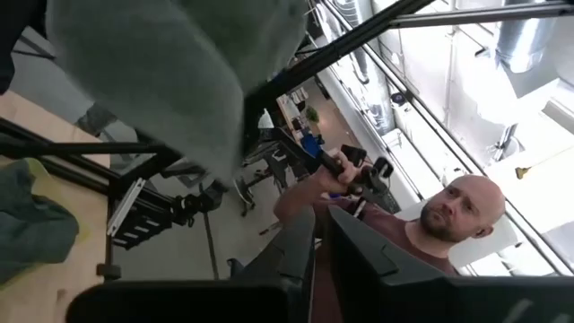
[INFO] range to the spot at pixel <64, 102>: 1.85 metres
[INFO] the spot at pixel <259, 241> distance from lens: 3.69 metres
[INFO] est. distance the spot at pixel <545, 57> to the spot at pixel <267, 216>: 3.36 metres
